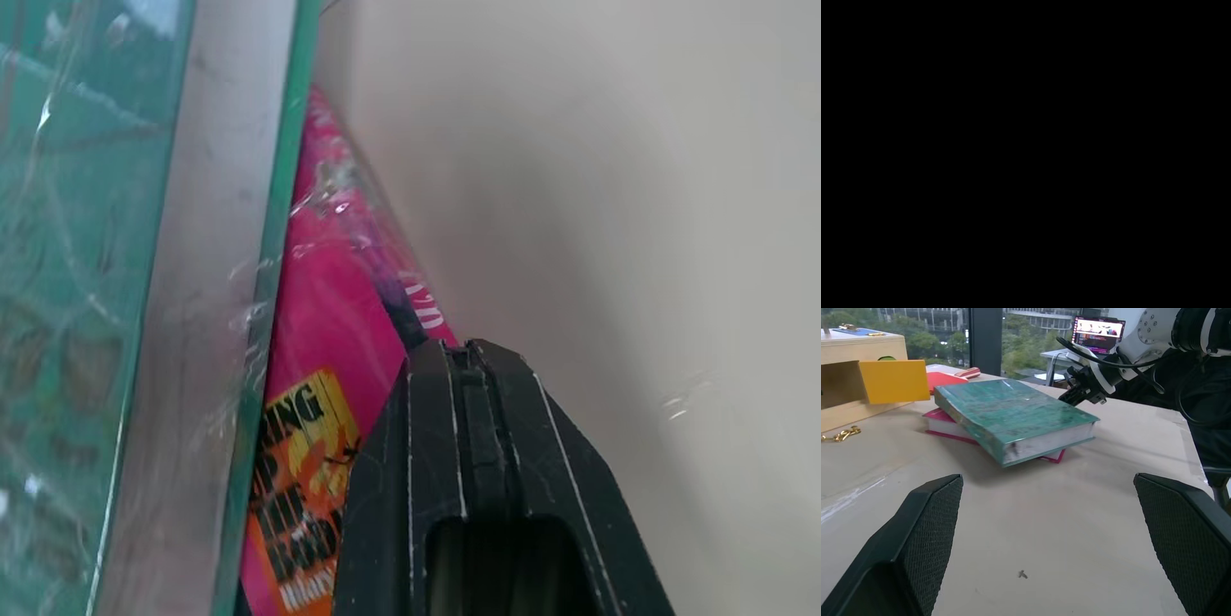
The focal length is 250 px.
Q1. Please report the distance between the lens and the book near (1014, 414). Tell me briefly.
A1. Maybe 0.374 metres.

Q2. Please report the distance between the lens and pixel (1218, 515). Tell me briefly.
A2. Maybe 0.065 metres.

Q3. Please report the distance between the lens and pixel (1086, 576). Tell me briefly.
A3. Maybe 0.210 metres.

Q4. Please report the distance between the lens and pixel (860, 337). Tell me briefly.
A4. Maybe 0.396 metres.

